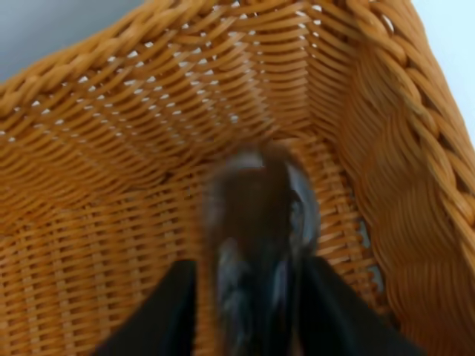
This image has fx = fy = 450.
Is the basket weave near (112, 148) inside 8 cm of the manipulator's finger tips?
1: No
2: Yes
1: No
